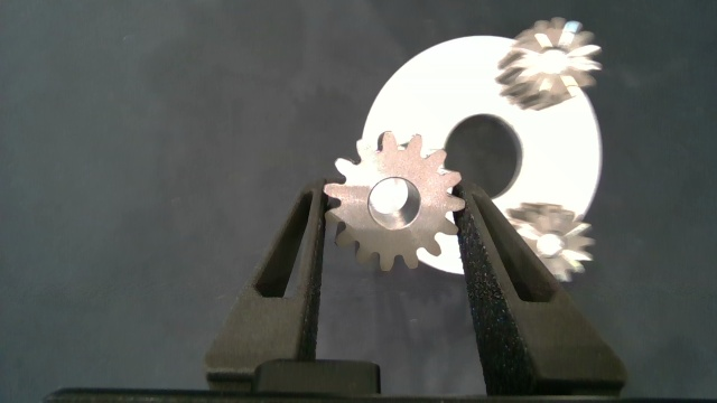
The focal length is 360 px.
Question: Is it the case that the smooth white disc near x=560, y=146 is closer to the camera than the spot at pixel x=328, y=214? Return a boolean.
Answer: False

Question: Is it the case that the spot at pixel x=457, y=233 is closer to the camera than the spot at pixel x=697, y=181? Return a boolean.
Answer: True

Question: Along the viewing direction, how far away is the spot at pixel x=35, y=363, in mm?
Answer: 219 mm.

